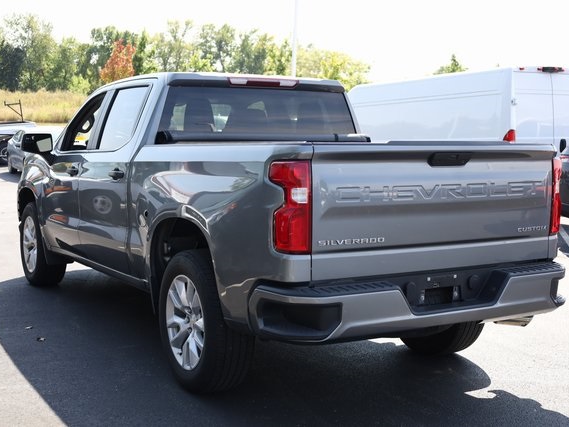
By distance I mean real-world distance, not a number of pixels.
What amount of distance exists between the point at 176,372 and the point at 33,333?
1.79 m

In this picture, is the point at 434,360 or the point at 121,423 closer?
the point at 121,423

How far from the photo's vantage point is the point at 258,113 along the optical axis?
5952 mm

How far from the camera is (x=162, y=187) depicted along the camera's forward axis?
16.4 feet

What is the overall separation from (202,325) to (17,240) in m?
7.21

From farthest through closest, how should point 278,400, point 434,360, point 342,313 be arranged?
point 434,360 > point 278,400 > point 342,313

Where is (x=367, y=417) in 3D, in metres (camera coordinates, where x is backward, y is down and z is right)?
(-4.45, 1.12, 0.45)

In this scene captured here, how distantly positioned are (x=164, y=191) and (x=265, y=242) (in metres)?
1.18

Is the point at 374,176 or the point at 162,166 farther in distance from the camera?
the point at 162,166

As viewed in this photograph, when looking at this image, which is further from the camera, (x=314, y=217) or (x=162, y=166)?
(x=162, y=166)

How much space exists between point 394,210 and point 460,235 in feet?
1.66

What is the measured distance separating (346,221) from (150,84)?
2.42 m

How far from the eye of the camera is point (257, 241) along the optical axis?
4077mm

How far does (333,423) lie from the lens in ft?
14.3

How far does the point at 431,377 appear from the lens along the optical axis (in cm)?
518

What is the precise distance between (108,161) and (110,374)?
159cm

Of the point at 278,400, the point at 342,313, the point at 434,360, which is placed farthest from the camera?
the point at 434,360

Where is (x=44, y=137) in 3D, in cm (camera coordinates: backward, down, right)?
(-725, -68, -215)

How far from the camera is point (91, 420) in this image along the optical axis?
434 cm

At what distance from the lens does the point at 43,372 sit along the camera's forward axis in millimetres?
5163

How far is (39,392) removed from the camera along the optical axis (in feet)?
15.7

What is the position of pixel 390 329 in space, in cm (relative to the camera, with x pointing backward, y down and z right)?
(-405, 58, 53)

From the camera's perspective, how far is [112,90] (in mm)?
6446
